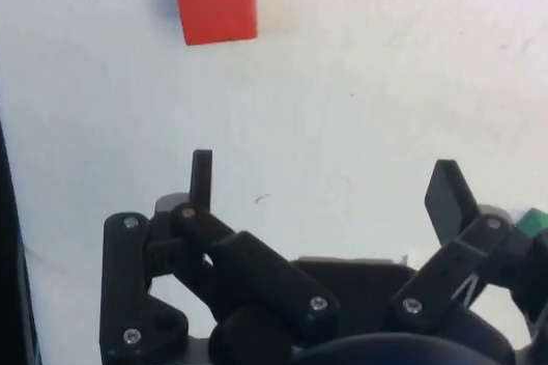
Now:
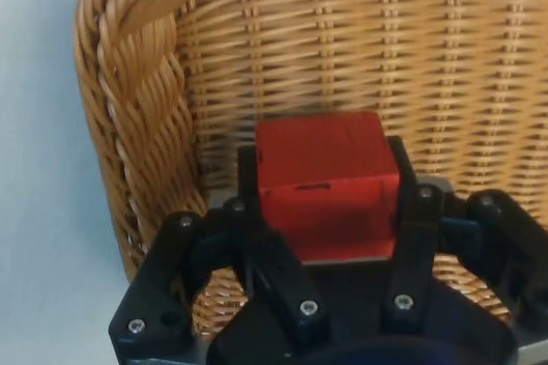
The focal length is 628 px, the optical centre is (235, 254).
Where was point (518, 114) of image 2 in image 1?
out of view
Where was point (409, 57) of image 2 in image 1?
out of view
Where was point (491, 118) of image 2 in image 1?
out of view
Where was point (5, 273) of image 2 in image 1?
out of view
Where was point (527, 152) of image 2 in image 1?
out of view
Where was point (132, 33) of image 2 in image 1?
out of view
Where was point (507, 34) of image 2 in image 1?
out of view
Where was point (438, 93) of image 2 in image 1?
out of view
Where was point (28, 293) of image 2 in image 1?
out of view
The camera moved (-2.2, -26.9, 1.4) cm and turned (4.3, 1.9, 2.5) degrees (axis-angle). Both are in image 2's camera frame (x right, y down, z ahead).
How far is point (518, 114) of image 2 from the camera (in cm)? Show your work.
In image 1: out of view, so can't triangulate
Depth ≈ 28.3 cm
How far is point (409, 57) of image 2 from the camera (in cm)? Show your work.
In image 1: out of view, so can't triangulate
Depth ≈ 26.5 cm
